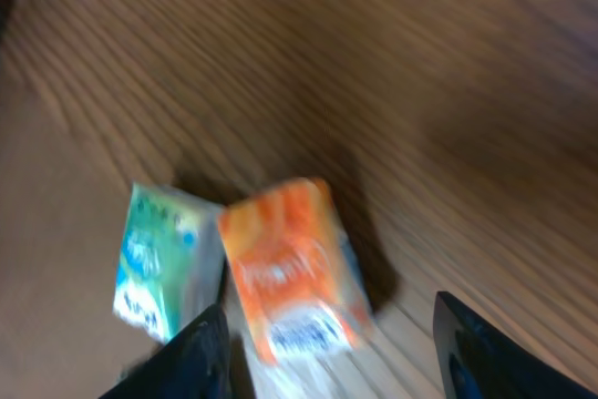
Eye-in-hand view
Quick sanity check: is the teal packet seen at (171, 264) closer than 68mm to the end effector tips? Yes or no?
Answer: no
